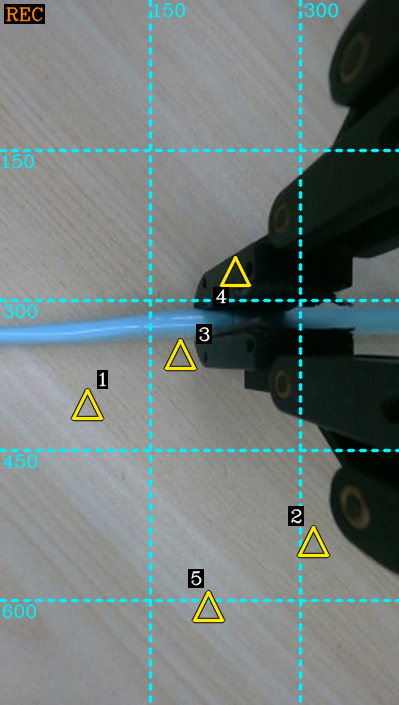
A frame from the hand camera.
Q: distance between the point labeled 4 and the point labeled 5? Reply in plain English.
Roughly 4 inches.
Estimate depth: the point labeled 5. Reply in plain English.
I'd say 4 inches.
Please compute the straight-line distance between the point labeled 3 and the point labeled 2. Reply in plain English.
Somewhere around 3 inches.
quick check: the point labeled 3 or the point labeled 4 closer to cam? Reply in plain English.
Looks like the point labeled 4.
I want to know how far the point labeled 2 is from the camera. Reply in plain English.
Looks like 4 inches.
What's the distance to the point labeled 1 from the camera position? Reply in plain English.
It's 4 inches away.
